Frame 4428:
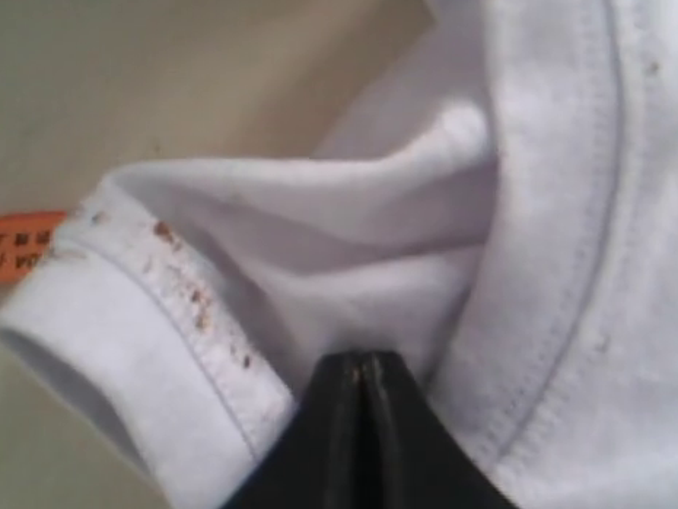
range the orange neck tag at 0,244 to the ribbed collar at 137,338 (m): 0.044
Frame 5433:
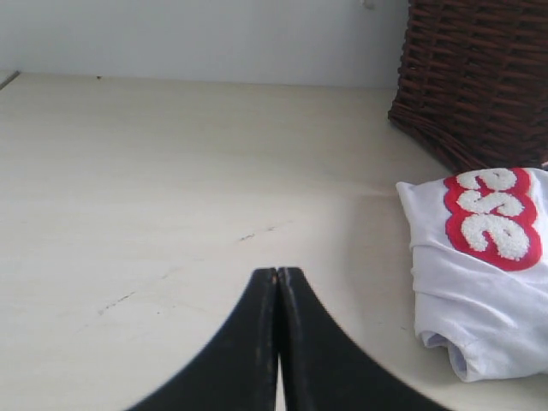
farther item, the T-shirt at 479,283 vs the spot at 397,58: spot at 397,58
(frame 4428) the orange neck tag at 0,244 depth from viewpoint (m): 0.148
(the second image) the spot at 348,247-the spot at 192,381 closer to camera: spot at 192,381
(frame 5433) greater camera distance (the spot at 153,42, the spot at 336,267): spot at 153,42
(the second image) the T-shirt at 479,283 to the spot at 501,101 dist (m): 0.202
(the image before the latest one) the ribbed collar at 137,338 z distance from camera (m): 0.126
